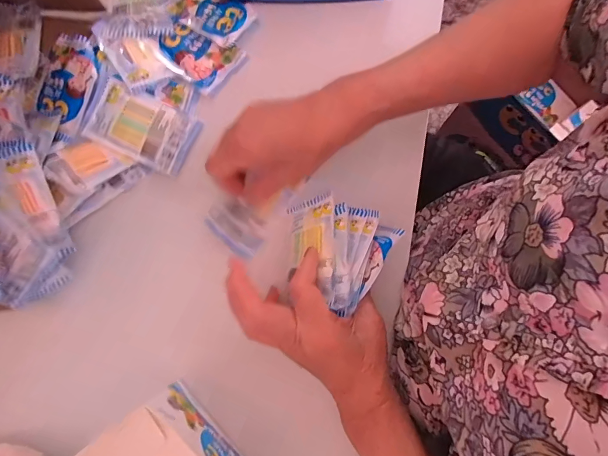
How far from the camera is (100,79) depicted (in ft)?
1.181

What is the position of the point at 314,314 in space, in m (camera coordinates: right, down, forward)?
(0.008, 0.066, 0.283)

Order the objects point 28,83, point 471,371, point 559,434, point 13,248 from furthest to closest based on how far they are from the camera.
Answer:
point 28,83, point 13,248, point 471,371, point 559,434

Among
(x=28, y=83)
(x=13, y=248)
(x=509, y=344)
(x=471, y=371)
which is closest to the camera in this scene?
(x=509, y=344)

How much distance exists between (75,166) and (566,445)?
1.367 feet

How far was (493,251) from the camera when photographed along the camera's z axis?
10.17 inches

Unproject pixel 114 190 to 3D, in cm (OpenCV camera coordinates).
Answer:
(-18.9, -3.8, 36.9)

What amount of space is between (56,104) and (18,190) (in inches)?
3.75

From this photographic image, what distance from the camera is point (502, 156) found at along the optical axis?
65.4 centimetres

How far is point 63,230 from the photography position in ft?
1.120

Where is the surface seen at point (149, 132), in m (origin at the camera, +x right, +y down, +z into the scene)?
(-0.153, -0.095, 0.365)

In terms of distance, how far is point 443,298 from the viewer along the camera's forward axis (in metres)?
0.273

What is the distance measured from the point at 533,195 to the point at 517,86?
0.122 meters

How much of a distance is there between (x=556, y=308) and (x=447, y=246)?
133 millimetres

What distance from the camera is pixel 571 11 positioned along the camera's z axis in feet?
0.867

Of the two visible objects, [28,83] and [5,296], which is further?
[28,83]

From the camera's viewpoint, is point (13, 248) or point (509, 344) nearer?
point (509, 344)

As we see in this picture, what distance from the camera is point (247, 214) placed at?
0.356 m

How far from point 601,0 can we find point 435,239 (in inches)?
8.20

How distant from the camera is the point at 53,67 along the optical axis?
0.362m

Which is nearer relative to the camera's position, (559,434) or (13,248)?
(559,434)

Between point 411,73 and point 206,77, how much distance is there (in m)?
0.213

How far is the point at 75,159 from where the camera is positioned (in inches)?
13.84
